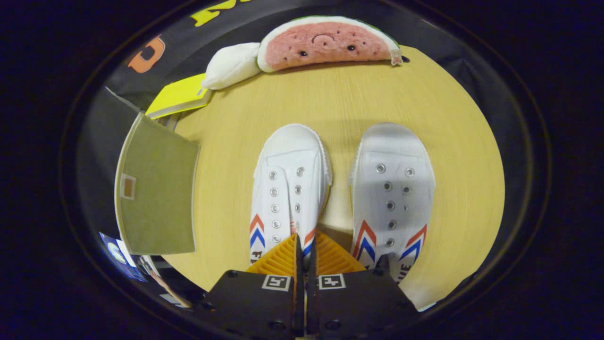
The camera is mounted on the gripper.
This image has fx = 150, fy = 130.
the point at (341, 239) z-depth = 0.15 meters
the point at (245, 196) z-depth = 0.19 meters
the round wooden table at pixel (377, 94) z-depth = 0.19 meters
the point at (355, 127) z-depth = 0.18 meters
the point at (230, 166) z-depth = 0.22 meters
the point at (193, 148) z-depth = 0.24 meters
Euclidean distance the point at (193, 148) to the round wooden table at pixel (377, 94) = 0.36 meters
